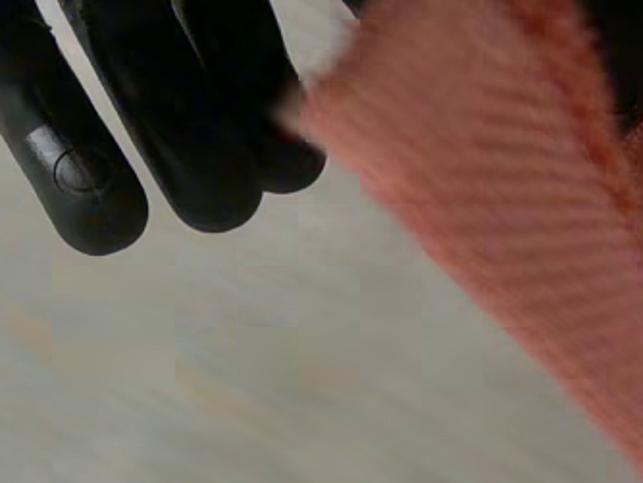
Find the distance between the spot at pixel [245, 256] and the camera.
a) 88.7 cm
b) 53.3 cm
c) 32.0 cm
b) 53.3 cm
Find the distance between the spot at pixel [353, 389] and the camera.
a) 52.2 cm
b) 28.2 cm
a) 52.2 cm
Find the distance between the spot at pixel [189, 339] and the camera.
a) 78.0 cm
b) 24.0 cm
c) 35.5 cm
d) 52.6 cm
d) 52.6 cm
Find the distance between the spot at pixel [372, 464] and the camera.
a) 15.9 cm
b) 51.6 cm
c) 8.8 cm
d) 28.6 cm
b) 51.6 cm
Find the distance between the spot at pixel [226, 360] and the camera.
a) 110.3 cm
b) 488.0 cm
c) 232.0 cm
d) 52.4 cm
d) 52.4 cm
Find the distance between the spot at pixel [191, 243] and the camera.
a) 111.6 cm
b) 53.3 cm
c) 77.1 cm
b) 53.3 cm
